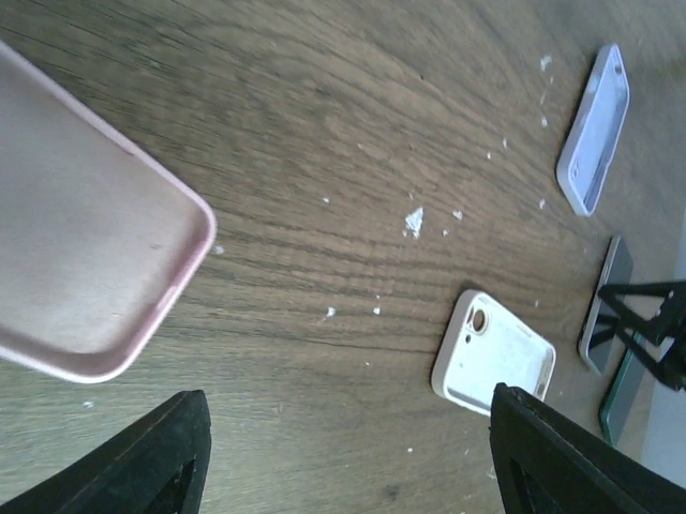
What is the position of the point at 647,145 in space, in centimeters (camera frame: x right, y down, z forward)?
(37.1, -14.3, 51.2)

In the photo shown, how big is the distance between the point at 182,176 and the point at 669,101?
2.127 ft

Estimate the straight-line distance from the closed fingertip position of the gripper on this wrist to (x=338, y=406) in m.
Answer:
0.14

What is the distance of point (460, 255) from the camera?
0.28 metres

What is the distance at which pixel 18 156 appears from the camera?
12.9cm

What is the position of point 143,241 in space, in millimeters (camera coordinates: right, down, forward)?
(-74, -7, 152)

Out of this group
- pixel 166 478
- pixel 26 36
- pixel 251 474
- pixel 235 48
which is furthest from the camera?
pixel 251 474

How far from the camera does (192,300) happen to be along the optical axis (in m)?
0.17

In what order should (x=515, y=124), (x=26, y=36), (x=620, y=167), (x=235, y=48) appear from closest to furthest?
(x=26, y=36), (x=235, y=48), (x=515, y=124), (x=620, y=167)

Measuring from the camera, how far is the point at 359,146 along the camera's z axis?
8.61 inches

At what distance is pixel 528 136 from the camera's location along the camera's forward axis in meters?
0.33

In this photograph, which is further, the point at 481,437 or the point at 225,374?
the point at 481,437

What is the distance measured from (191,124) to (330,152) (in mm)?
69

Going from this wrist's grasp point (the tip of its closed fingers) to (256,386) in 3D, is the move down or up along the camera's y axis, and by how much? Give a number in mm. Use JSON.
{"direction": "down", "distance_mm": 23}

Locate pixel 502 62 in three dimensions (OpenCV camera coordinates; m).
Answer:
(0.110, -0.140, 0.295)

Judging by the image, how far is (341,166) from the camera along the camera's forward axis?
0.21 m

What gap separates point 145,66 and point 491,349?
28.2cm

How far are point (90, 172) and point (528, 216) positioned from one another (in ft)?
1.01

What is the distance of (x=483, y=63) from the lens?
28.1cm

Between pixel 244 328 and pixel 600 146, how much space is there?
0.40m

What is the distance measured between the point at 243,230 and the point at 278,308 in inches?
1.59

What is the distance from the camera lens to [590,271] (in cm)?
43.4

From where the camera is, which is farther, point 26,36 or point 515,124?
point 515,124

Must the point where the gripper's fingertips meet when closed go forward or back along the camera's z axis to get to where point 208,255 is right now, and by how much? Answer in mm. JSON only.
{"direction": "forward", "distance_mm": 78}

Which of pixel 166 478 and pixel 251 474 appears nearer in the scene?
pixel 166 478

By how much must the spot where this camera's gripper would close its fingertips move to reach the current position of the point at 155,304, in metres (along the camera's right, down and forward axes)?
(-0.071, -0.018, 0.060)

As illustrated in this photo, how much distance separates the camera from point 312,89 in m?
0.20
